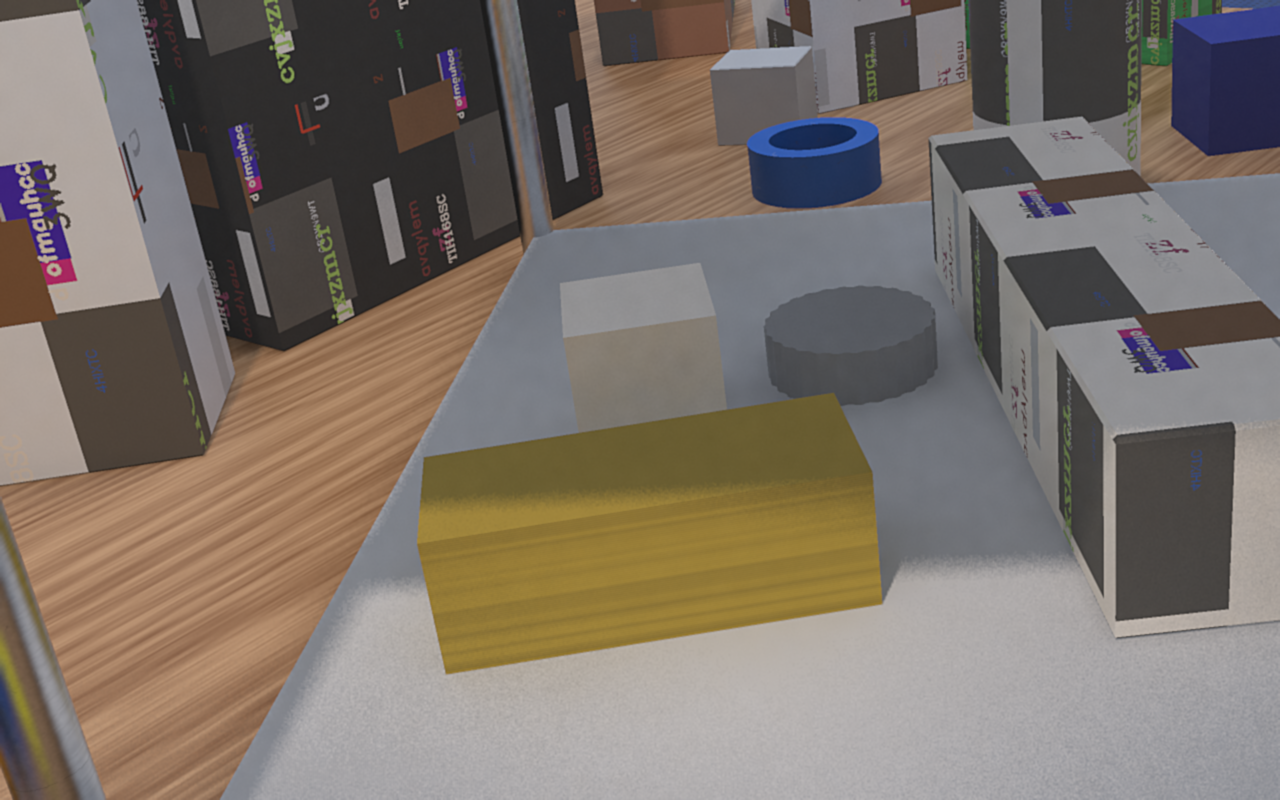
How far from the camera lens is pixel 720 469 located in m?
0.291

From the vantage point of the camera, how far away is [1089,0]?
46.9 cm

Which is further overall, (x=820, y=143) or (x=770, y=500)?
(x=820, y=143)

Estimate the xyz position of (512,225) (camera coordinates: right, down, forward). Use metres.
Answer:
(-0.046, -0.063, 0.560)

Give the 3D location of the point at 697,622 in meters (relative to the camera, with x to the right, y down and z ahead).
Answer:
(0.011, 0.042, 0.293)

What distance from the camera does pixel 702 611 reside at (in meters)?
0.292

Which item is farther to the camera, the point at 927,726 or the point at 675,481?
the point at 675,481

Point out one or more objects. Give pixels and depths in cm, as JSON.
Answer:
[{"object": "block", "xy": [761, 91], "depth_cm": 61.9}]

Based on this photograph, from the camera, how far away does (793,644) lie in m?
0.287

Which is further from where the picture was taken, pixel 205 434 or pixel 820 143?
pixel 820 143

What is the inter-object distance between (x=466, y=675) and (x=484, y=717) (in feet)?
0.047

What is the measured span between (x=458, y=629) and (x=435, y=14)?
28.4 centimetres

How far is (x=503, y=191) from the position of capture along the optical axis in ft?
1.815

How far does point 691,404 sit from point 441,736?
10.7 centimetres

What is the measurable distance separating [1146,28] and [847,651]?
0.457 meters

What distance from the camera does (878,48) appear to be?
0.655 metres

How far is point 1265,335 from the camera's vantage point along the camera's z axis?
0.286 metres

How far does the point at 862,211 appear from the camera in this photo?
49.4cm
